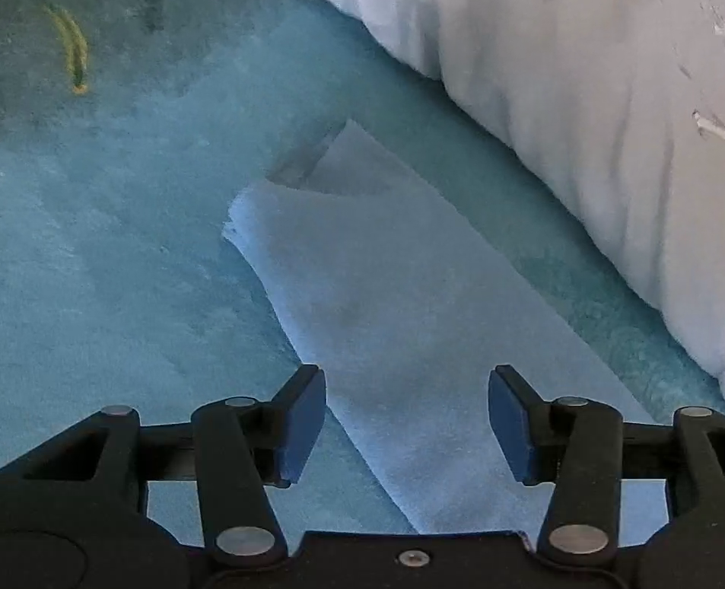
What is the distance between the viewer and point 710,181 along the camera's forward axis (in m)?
0.288

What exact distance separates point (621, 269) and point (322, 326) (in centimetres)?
16.6

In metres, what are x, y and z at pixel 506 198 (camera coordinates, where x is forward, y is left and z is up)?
(0.278, -0.073, 0.048)

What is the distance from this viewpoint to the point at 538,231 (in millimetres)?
279

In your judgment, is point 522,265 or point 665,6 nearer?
point 522,265

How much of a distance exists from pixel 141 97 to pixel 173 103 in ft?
0.047

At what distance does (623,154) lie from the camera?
25.7cm

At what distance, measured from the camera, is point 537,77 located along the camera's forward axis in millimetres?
251

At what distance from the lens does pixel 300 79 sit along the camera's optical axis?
0.252 m

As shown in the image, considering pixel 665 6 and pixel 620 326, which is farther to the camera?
pixel 665 6

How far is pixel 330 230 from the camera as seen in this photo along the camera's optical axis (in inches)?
9.07

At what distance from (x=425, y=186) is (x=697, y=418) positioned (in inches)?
7.50

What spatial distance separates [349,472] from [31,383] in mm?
113

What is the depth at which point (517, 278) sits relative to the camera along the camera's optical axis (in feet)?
0.859

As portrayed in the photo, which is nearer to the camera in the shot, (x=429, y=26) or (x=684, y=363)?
(x=429, y=26)

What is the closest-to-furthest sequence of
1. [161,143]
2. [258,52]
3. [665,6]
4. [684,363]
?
1. [161,143]
2. [258,52]
3. [684,363]
4. [665,6]

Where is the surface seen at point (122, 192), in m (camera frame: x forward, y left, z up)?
(0.198, 0.091, 0.036)

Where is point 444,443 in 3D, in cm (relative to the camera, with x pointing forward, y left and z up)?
(21.6, -3.1, -5.9)

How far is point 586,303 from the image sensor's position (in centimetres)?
27.5

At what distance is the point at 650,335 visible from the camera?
0.285 meters

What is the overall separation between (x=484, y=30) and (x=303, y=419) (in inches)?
8.37

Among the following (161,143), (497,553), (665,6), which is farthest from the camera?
(665,6)

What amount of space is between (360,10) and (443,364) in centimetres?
17.7
